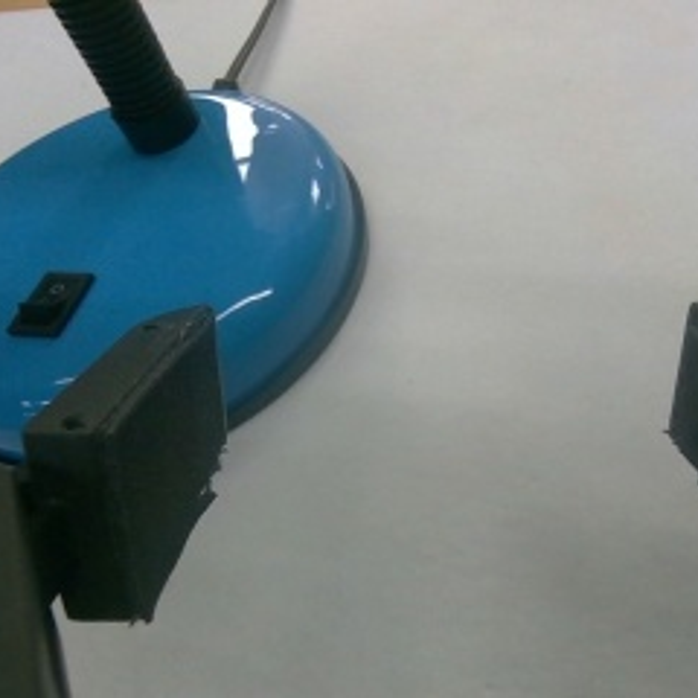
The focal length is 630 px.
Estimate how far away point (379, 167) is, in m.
0.22
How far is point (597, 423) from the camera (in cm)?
14.8
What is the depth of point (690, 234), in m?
0.18
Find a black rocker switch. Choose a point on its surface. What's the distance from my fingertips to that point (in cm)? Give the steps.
Where the fingertips would meet: at (453, 385), depth: about 11.2 cm
Black rocker switch: at (50, 303), depth: about 16.0 cm
Forward = object depth - fingertip depth = 16.0 - 11.2 = 4.8 cm
Right of the fingertips: about -9.9 cm
Down from the fingertips: about -1.8 cm
Distance = sqrt(forward^2 + right^2 + down^2) = sqrt(4.8^2 + (-9.9)^2 + (-1.8)^2) = 11.1 cm
